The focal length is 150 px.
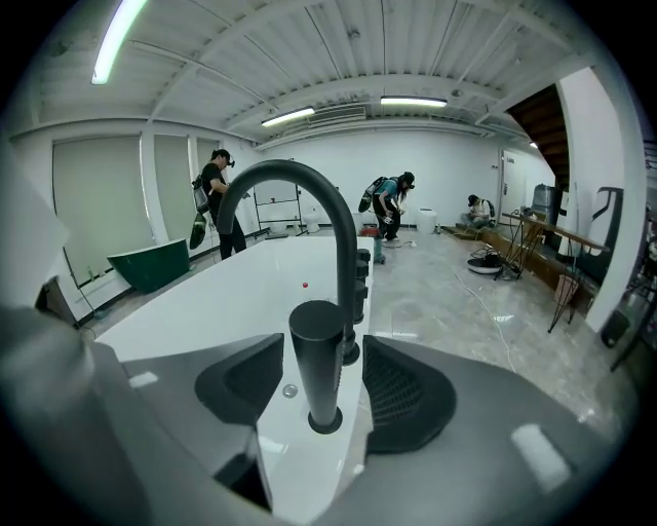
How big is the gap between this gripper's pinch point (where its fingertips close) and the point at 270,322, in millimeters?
1038

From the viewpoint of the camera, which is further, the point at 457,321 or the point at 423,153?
the point at 423,153

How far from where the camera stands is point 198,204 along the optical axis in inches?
59.15

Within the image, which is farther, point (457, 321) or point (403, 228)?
point (403, 228)

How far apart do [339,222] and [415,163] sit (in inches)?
180.35

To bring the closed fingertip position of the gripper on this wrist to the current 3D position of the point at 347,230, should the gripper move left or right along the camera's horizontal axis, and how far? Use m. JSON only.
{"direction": "right", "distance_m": 0.031}

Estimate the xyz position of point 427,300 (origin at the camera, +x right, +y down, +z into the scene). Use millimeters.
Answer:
(924, 367, 1233)

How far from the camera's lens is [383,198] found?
2377 mm

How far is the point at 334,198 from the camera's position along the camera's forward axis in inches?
6.21

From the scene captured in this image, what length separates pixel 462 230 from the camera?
3050 mm

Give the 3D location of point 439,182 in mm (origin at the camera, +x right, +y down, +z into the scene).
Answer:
(2986, -2019, 3263)

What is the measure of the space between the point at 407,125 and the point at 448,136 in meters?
1.162

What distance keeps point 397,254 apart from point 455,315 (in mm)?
1381

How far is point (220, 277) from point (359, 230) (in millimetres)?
3398

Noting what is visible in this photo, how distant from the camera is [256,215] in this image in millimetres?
4576

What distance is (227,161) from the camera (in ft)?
5.362

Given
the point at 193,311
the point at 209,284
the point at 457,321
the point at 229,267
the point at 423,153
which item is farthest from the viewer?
the point at 423,153

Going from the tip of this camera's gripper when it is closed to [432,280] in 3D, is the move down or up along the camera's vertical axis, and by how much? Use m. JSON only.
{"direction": "down", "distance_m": 0.180}

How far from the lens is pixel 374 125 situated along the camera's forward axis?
9.794ft

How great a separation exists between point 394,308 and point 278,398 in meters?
1.058

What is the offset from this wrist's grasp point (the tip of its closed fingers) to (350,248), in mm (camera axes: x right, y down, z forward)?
(35, -66, 65)

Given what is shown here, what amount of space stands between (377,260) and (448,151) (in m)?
3.811

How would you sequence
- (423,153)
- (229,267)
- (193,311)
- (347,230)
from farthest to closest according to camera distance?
(423,153)
(229,267)
(193,311)
(347,230)

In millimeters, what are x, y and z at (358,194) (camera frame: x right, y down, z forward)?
(925, -1796, 4048)

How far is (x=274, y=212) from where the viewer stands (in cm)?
458.0

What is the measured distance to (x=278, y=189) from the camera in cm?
345.7

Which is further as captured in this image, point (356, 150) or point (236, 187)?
point (356, 150)
